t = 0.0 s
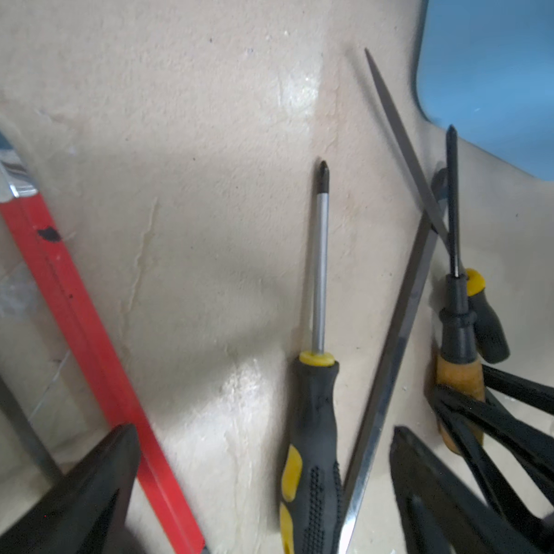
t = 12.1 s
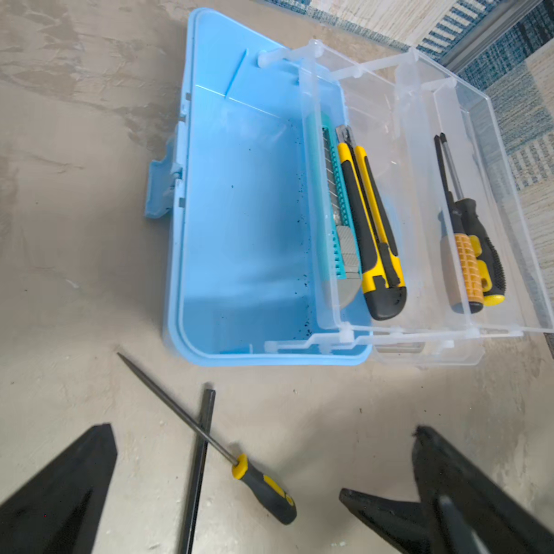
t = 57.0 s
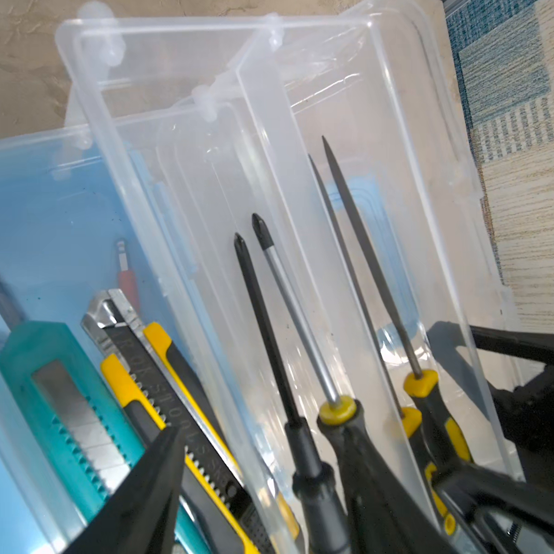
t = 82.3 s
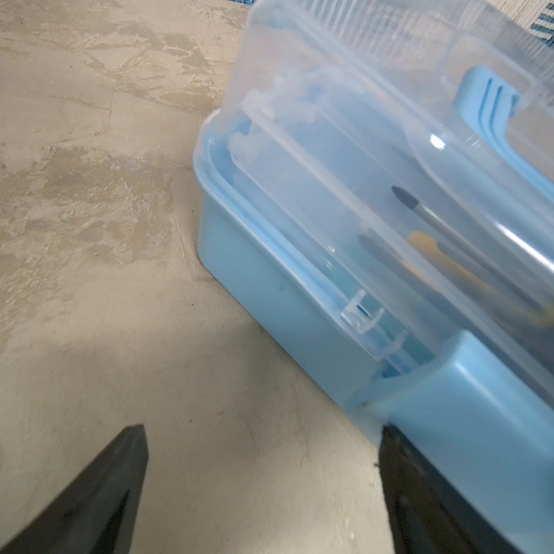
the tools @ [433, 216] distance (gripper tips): 82 mm
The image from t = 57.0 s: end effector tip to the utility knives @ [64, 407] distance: 78 mm
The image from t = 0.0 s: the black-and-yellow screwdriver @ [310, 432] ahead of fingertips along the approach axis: 20 mm
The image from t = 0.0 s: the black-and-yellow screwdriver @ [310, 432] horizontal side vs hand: right
